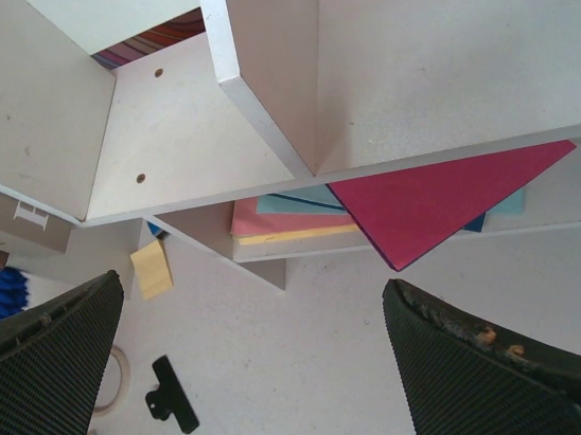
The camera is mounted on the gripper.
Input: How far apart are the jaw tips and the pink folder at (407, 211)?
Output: 21.2 cm.
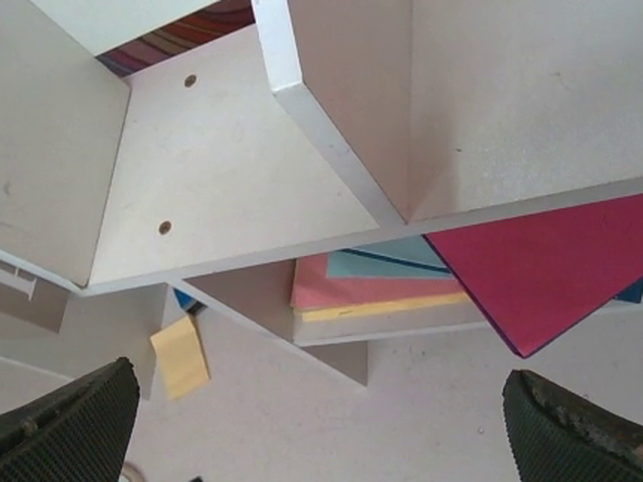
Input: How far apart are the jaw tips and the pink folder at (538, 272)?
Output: 21.4 cm.
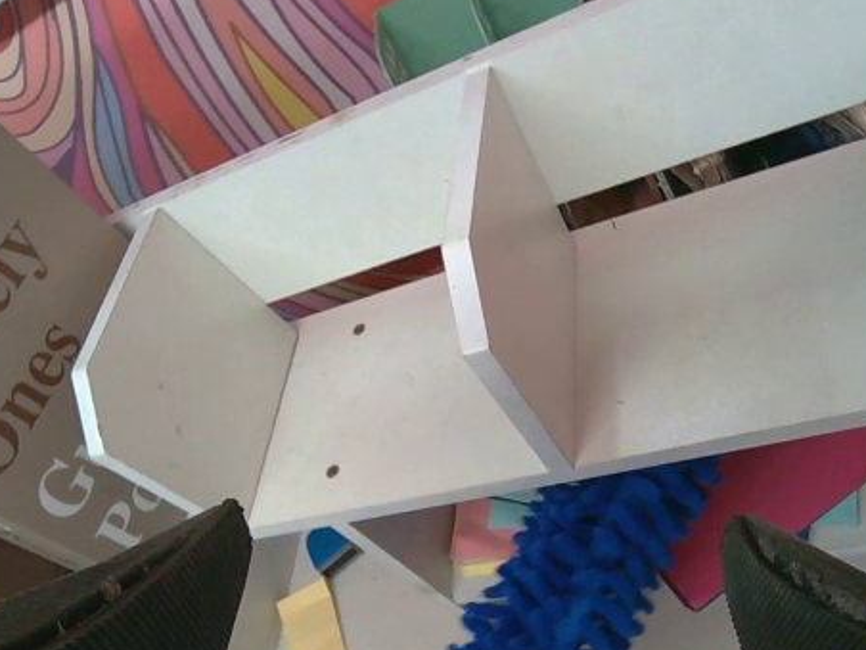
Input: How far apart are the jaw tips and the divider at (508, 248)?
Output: 17.8 cm.
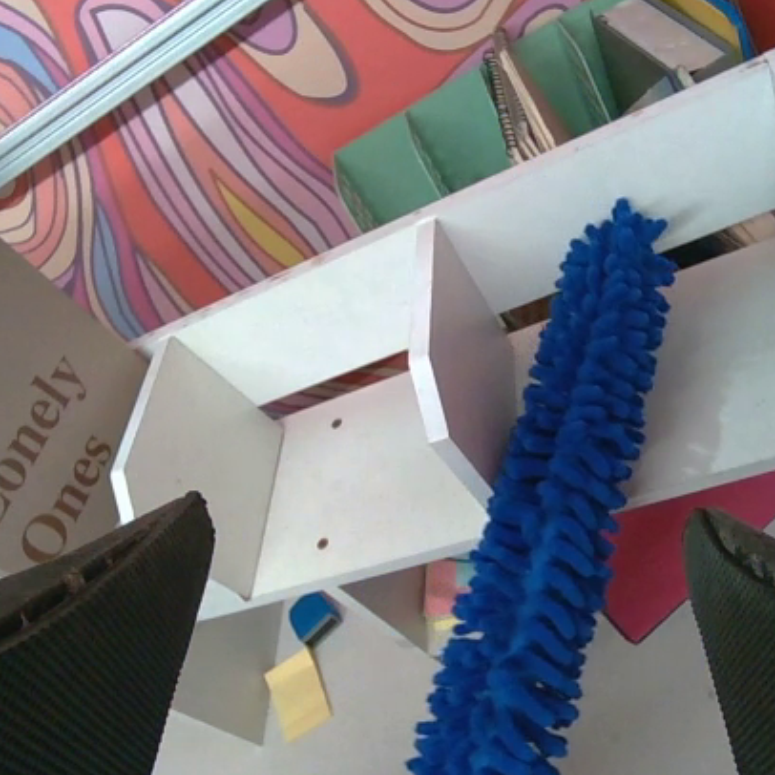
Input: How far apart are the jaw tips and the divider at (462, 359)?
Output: 24.3 cm.
